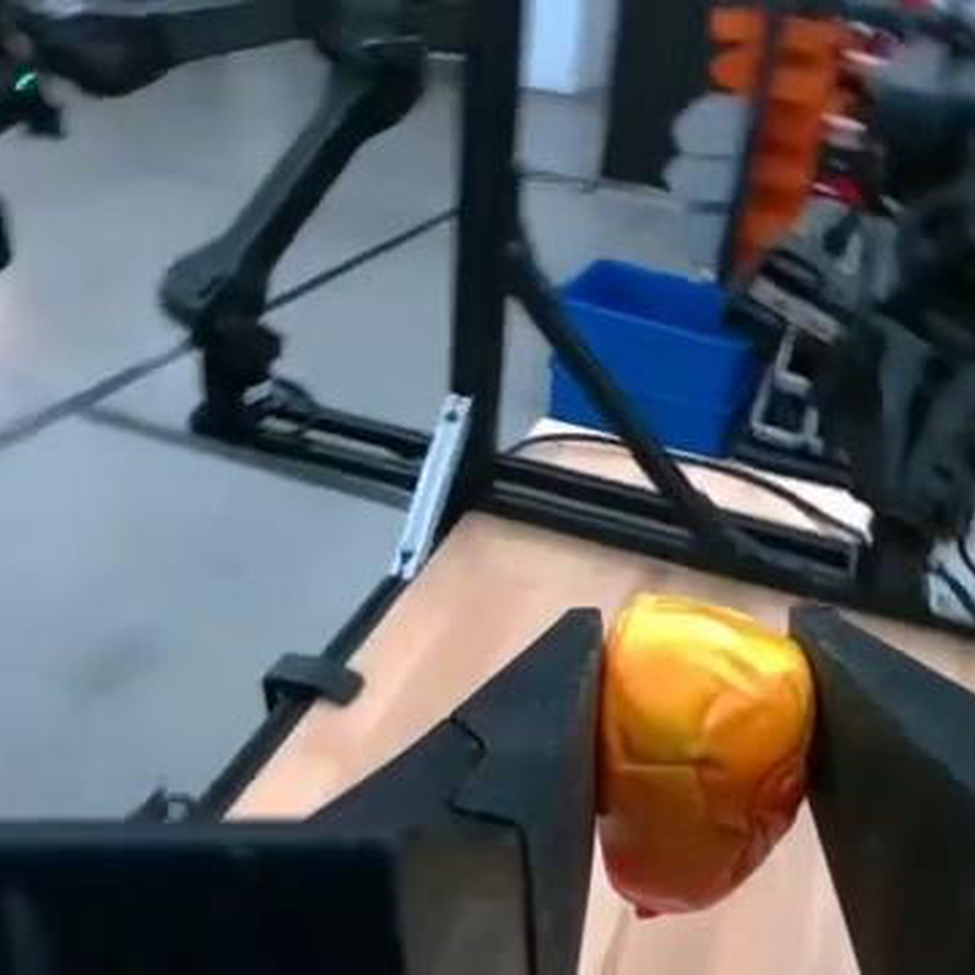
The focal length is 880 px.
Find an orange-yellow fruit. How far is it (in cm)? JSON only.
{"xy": [705, 675], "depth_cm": 9.1}
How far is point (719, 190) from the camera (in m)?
2.77
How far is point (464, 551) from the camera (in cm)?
72.5
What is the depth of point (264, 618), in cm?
188.5
